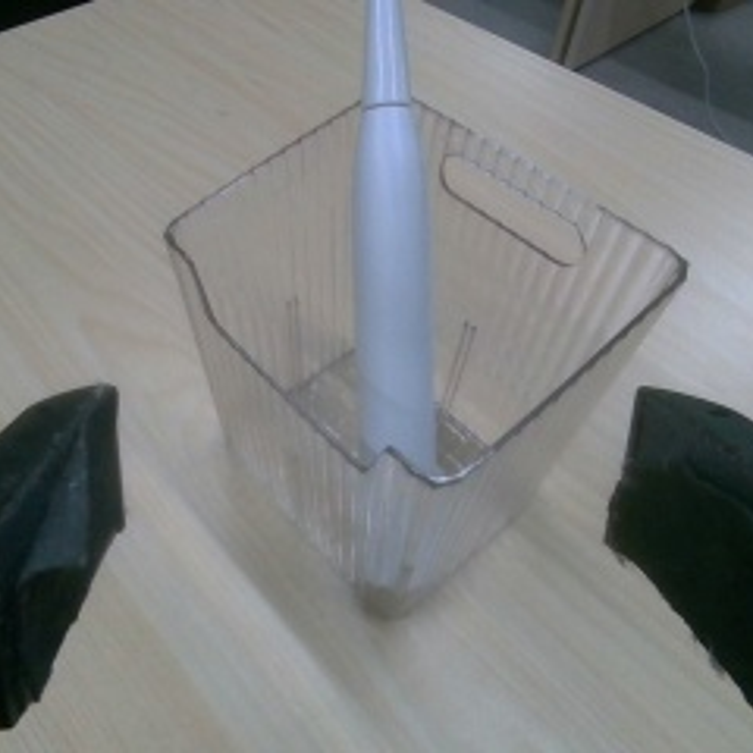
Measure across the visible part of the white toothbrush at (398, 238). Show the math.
True size ~ 2.1 cm
Endpoints: (357, 240), (429, 237)
Size in the image = sqrt((429 - 357)**2 + (240 - 237)**2) = 72 px
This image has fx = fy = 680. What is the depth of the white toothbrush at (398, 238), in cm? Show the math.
Distance = focal length * true size / size in the image = 680 * 2.1 / 72 = 19.8 cm
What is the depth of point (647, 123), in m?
0.397
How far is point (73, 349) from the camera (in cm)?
29.6
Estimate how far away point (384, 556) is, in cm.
18.9
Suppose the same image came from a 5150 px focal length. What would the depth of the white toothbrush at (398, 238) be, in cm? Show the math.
Distance = focal length * true size / size in the image = 5150 * 2.1 / 72 = 150.2 cm
